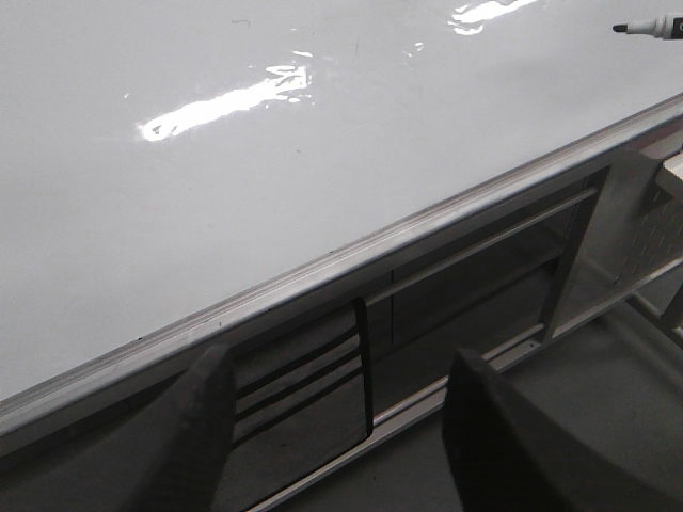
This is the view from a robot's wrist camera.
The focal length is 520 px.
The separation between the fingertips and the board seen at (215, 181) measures 9 inches.
